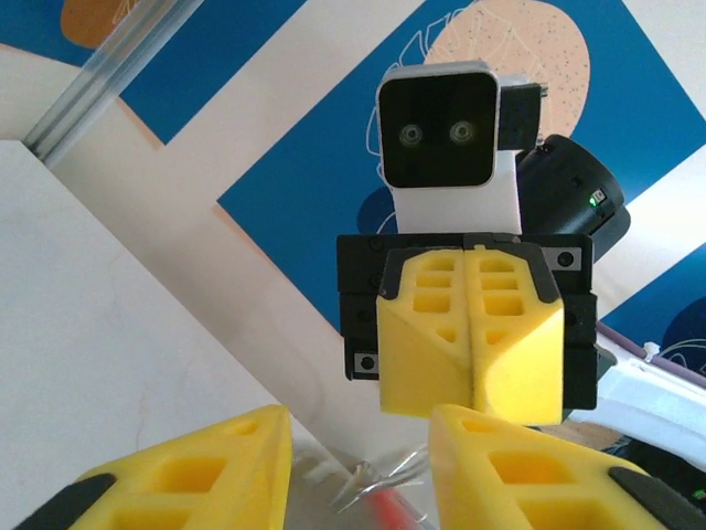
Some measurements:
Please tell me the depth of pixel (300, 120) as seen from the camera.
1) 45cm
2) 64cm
2
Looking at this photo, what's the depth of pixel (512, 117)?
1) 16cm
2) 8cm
1
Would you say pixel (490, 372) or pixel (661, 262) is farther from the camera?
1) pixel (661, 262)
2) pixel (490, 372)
1
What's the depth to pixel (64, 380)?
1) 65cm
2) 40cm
2
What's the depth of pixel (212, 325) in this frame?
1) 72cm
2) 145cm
1
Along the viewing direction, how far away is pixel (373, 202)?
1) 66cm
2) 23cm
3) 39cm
1
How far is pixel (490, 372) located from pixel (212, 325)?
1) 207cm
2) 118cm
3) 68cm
3
